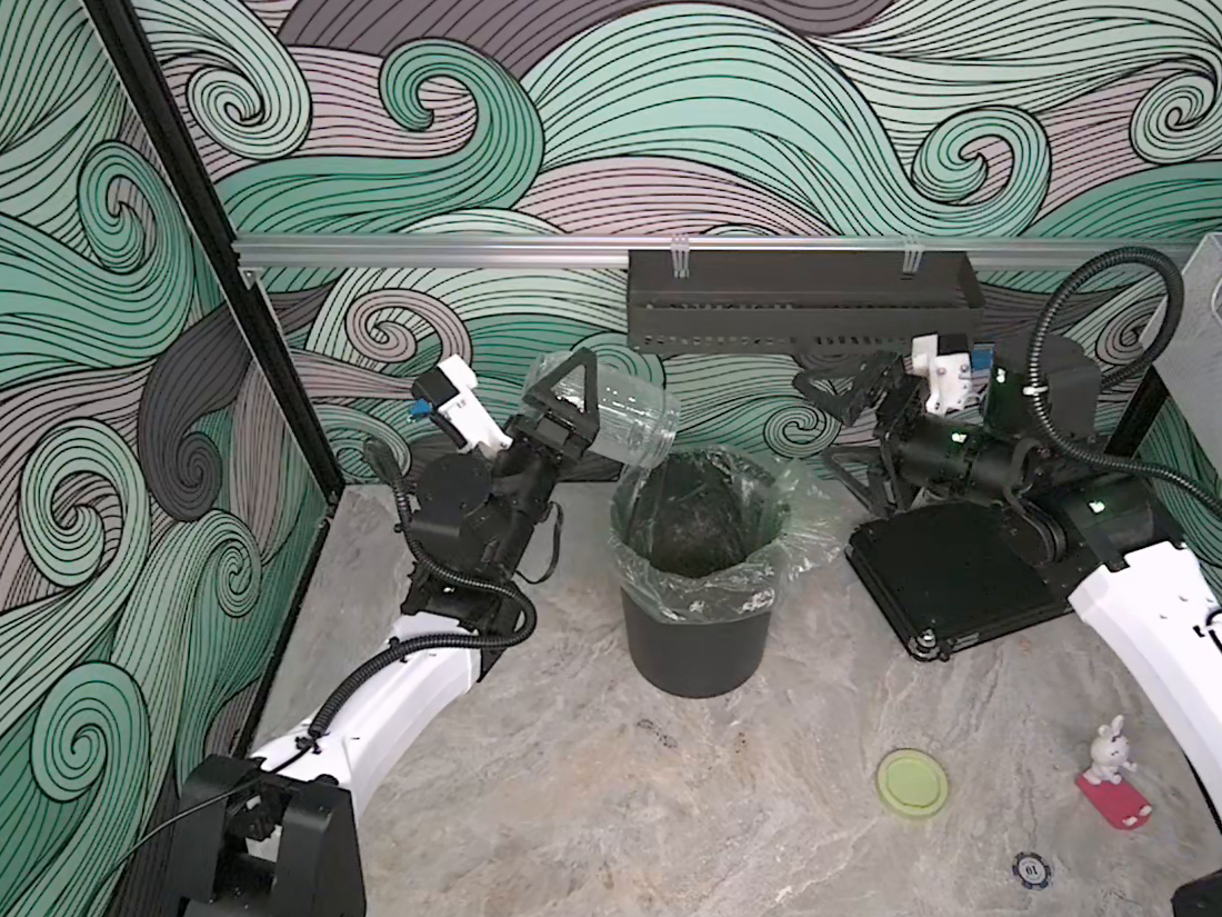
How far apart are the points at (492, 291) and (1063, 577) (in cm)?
79.6
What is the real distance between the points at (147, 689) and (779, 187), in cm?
88.5
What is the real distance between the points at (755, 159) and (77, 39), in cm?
66.7
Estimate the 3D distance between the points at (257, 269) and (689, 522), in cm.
61.2
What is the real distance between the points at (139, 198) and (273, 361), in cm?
26.0
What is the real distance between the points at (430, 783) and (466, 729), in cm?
7.5
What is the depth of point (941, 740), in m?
0.965
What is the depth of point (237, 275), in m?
0.972
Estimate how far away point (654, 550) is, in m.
1.021
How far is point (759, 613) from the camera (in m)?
0.811
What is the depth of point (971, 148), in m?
0.898
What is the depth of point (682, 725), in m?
0.979
